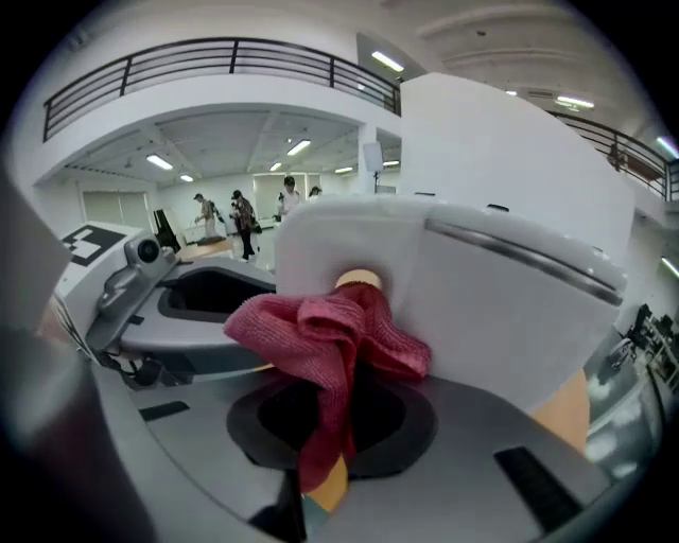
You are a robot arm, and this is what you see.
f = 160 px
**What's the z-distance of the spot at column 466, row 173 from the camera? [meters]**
~1.872 meters

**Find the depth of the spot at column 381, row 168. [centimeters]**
~191.8 centimeters

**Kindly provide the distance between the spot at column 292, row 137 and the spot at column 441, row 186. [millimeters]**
~3428 millimeters

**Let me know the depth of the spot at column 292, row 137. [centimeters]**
~298.5 centimeters

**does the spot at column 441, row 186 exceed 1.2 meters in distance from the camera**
yes

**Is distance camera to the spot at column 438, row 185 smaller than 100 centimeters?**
no

